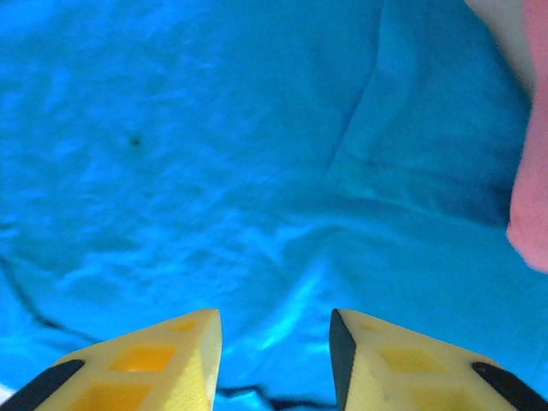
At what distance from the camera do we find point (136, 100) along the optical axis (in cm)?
17.3

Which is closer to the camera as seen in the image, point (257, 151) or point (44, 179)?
point (257, 151)

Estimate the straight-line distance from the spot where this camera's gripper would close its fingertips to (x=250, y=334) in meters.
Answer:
0.15

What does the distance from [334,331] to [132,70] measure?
0.15 metres

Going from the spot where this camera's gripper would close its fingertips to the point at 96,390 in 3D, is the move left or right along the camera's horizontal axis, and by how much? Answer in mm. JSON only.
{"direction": "left", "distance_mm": 32}

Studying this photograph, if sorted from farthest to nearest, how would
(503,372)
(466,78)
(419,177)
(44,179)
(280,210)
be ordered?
(44,179) → (280,210) → (419,177) → (466,78) → (503,372)

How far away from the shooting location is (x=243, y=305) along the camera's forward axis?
0.733 feet

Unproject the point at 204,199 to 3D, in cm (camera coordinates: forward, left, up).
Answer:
(19.2, 3.9, 0.3)

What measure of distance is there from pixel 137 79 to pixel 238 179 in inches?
2.80

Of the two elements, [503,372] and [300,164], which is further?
[300,164]

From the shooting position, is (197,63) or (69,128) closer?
(197,63)

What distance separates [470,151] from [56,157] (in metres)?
0.23

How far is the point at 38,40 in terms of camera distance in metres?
0.17

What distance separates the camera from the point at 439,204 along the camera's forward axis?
0.16 meters

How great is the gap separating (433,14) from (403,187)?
0.07m

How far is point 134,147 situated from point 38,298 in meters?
0.18

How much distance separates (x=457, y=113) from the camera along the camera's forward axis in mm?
138

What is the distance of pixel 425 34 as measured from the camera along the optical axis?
129 mm

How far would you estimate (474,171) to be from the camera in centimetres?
14.7

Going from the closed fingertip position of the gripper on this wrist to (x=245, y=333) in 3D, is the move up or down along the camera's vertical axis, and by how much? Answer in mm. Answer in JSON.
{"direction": "down", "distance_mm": 56}

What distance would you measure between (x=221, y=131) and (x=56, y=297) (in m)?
0.21

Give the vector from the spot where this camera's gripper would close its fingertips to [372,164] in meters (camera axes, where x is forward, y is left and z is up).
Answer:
(0.064, -0.046, 0.053)

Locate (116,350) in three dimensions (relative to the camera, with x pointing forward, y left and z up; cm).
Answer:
(6.8, 3.2, -2.9)

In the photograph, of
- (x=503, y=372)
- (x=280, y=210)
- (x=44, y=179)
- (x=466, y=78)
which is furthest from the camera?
(x=44, y=179)

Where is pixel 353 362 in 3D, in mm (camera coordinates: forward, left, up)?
(71, -17, -33)

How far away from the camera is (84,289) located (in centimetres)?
25.6

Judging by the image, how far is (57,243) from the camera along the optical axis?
0.24 metres
